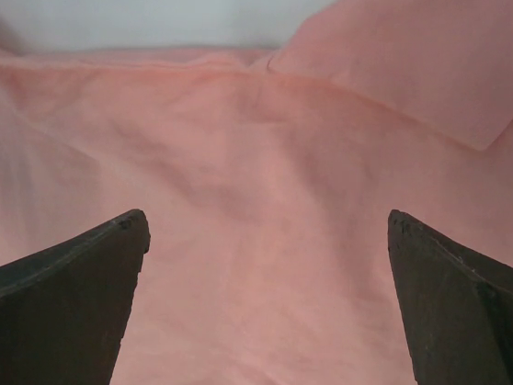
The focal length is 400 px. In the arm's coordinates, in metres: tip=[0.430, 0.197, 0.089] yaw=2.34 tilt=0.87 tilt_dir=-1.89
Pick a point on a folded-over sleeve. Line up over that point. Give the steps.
Folded-over sleeve: at (482, 46)
Where the gripper would land: (331, 191)
Error right in the picture ≈ 0.068 m
Error up in the picture ≈ 0.068 m
Picture right, in the arm's axes = (cos(yaw), sin(yaw)) = (cos(2.34), sin(2.34)) = (-0.696, 0.718)
Picture up, in the arm's axes = (-sin(yaw), cos(yaw)) = (-0.718, -0.696)
Move = error right × picture right + error up × picture up = 0.068 × (-0.696, 0.718) + 0.068 × (-0.718, -0.696) = (-0.096, 0.001) m
Goal = tip + move = (0.430, 0.197) + (-0.096, 0.001) = (0.334, 0.198) m
Length of the move = √((-0.096)² + 0.001²) = 0.096 m
Lined up already (within 0.02 m)? 0.096 ≥ 0.02, so no
